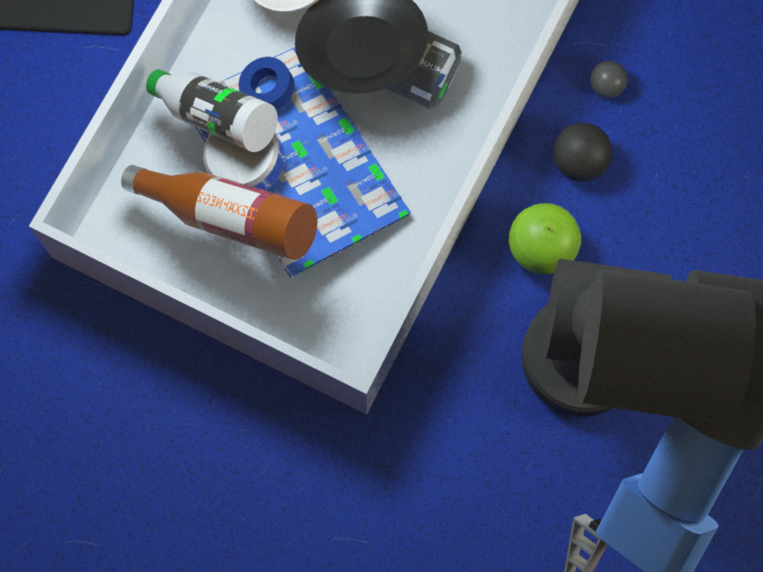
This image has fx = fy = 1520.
**Question:** What's the distance to the ball @ (609, 79) from the camera position, in meters?
**Answer:** roughly 1.75 m

**Question:** What distance separates the plate @ (361, 43) from the camera, in meters?
**Answer:** roughly 1.70 m

**Question:** how far away is the point at (455, 117) from the camera in this shot
I need it in meters.
**Answer:** roughly 1.77 m

**Question:** Give the 3D distance separating the plate @ (361, 43) and the ball @ (609, 79). I need it in meters.
**Answer:** roughly 0.29 m

